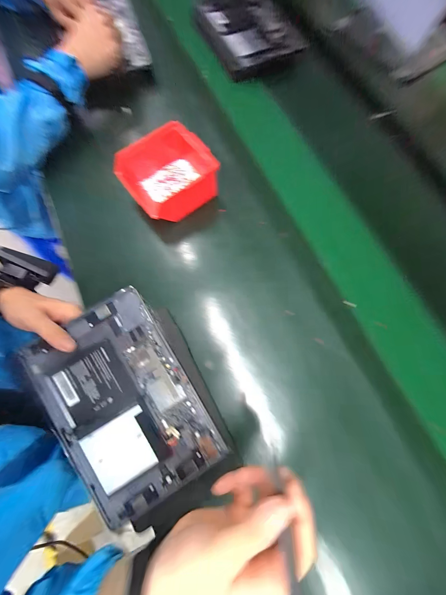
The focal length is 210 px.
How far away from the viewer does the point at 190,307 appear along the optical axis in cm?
58.9

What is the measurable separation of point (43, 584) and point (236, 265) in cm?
52.0

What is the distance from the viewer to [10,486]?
200mm

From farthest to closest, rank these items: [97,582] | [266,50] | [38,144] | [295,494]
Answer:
[266,50]
[38,144]
[97,582]
[295,494]

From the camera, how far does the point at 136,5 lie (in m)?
0.642

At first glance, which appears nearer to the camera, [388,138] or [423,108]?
[388,138]

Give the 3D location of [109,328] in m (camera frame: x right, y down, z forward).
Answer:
(-0.156, 0.044, 0.293)

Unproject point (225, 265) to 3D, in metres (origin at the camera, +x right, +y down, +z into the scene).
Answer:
(0.005, -0.074, 0.511)

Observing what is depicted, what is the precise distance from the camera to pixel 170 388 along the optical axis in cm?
28.6

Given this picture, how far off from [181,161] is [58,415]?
0.452 meters

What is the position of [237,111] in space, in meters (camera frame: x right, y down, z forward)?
(0.039, -0.511, 0.603)

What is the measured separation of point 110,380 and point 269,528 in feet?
0.767

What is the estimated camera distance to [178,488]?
26.6cm

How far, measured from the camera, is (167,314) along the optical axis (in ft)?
1.006

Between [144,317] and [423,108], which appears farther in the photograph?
[423,108]

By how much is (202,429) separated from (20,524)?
0.192 metres

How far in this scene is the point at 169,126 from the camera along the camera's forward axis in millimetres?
358

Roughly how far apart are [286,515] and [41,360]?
323 millimetres

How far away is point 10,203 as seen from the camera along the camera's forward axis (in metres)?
0.566

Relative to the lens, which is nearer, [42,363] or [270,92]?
[42,363]

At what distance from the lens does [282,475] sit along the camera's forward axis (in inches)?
7.05

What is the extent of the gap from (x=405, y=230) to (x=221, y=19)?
0.804 m

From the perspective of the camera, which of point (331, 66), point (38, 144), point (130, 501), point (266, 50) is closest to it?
point (130, 501)
